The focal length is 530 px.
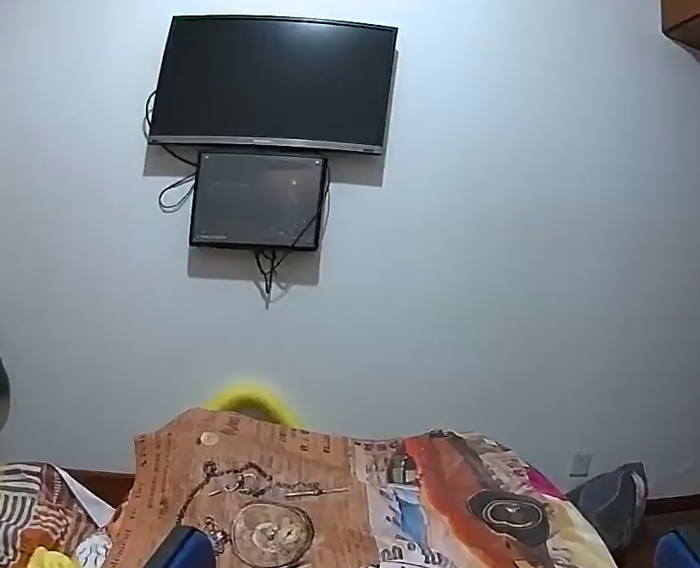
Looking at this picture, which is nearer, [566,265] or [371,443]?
[371,443]

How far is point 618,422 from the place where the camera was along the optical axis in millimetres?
1781

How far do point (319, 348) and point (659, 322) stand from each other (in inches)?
50.18

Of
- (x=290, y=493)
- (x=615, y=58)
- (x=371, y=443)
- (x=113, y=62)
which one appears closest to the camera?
(x=290, y=493)

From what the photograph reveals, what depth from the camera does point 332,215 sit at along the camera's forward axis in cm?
163.4

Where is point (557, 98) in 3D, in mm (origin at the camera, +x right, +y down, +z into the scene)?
(695, -683, 1684)

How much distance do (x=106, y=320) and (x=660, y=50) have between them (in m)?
2.25

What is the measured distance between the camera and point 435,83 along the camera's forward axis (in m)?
1.65

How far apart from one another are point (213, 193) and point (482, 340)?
97.5 cm

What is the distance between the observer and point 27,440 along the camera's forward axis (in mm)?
1554

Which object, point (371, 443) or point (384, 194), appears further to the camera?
point (384, 194)

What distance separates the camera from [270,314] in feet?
5.36

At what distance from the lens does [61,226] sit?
1546mm

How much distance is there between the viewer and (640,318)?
175.7 cm

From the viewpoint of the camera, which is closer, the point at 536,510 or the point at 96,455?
the point at 536,510

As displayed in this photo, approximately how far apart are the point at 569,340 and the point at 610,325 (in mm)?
178

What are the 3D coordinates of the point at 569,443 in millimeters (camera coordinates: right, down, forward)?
(805, 576, 1765)

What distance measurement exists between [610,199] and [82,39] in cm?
193.9

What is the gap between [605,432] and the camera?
1.78m

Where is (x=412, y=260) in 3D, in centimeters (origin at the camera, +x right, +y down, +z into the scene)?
(19.6, -7.6, 166.7)

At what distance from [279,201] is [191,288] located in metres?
0.38

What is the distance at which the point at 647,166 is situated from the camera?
5.671 feet

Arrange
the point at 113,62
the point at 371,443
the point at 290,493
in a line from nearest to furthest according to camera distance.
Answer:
the point at 290,493
the point at 371,443
the point at 113,62
